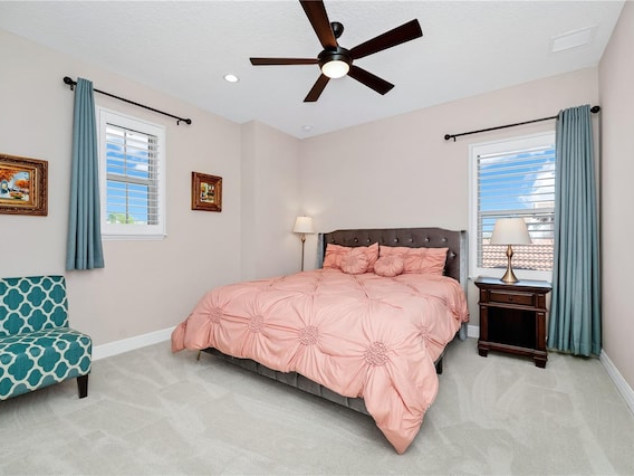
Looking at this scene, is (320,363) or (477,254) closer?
(320,363)

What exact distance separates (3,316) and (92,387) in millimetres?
807

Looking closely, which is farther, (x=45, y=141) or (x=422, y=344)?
(x=45, y=141)

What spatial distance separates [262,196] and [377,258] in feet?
6.03

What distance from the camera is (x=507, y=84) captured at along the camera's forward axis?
3405 mm

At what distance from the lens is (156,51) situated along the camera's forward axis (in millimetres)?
2872

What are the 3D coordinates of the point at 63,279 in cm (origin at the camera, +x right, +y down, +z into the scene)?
(-212, 35, 269)

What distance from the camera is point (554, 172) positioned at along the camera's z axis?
10.6 feet

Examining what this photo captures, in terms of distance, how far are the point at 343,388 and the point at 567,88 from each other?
3603mm

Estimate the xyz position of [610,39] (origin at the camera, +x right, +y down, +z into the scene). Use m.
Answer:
(2.44, -1.65, 2.59)

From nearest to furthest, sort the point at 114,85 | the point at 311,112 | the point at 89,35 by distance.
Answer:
the point at 89,35, the point at 114,85, the point at 311,112

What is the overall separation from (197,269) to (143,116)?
1845 mm

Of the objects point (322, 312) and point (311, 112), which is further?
point (311, 112)

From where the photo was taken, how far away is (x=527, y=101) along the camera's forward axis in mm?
3366

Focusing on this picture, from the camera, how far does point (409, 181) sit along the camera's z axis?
415 centimetres

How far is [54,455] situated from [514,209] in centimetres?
426

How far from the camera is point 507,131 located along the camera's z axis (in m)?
3.48

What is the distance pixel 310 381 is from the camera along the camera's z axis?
2.12 metres

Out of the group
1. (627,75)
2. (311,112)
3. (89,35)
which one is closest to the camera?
(627,75)

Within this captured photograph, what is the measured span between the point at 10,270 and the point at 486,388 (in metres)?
3.88

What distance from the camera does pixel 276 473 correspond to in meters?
1.56

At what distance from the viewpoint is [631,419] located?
1.93 meters

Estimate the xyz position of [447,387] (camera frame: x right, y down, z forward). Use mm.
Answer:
(991, 1134, 2393)
